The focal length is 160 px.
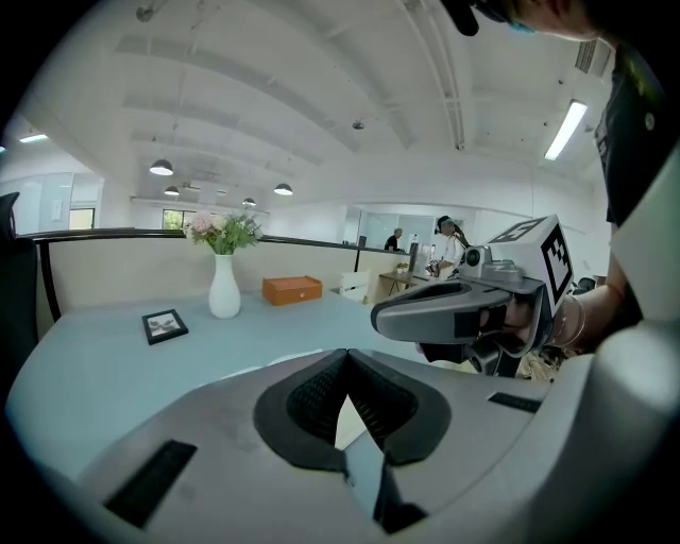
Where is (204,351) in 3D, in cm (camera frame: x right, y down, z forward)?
(-32.0, 18.4, 28.2)

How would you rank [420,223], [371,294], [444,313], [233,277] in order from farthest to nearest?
[420,223]
[371,294]
[233,277]
[444,313]

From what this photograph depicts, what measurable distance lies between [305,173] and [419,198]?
374.7 cm

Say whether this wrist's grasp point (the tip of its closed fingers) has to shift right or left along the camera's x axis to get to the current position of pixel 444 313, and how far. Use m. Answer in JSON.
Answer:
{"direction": "right", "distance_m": 0.061}

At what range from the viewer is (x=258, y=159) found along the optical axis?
12.489 feet

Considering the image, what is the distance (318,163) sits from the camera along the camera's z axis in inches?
164.41

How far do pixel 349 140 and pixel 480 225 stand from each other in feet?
11.686

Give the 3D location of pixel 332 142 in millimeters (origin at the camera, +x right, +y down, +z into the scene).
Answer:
(-265, -3254, 3389)

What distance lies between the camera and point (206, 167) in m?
3.443

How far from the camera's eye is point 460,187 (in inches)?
100.81

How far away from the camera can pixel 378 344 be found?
17.55 inches

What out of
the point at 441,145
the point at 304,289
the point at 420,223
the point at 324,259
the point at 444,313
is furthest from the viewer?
the point at 420,223

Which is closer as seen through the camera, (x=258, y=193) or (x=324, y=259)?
(x=324, y=259)

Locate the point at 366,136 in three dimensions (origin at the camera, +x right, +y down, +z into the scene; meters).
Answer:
(0.546, -3.174, 3.072)

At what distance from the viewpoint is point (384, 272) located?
1.885 metres

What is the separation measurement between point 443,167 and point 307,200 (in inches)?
152.85

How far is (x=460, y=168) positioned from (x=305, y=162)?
4.330 meters

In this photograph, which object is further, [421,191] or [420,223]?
[420,223]

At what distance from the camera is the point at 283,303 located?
618 mm

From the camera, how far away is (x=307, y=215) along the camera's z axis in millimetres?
4950

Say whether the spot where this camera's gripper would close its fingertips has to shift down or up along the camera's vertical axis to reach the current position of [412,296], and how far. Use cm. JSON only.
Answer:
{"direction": "up", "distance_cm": 3.1}

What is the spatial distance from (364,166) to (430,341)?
4.553 meters

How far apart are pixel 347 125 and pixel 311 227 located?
2983 millimetres

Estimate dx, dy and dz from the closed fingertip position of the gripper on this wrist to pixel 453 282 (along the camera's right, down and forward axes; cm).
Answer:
(10.6, -4.3, 3.7)

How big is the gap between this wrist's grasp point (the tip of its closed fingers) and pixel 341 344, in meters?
0.353

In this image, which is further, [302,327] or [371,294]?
[371,294]

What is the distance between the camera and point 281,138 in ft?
10.263
